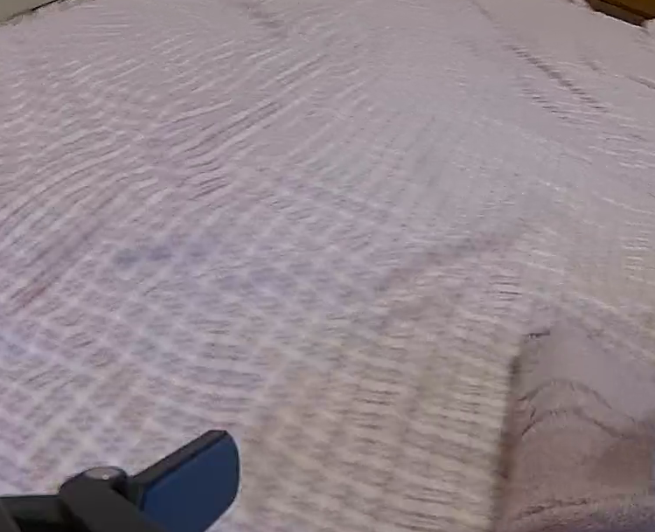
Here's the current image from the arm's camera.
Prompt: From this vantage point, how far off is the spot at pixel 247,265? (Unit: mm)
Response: 304 mm

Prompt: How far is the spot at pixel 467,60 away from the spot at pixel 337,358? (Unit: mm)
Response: 480 mm

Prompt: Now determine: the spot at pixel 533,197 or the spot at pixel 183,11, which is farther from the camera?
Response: the spot at pixel 183,11

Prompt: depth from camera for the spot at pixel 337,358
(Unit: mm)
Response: 268 mm

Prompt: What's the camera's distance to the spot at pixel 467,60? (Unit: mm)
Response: 652 mm

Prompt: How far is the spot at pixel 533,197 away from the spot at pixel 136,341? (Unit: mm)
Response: 284 mm

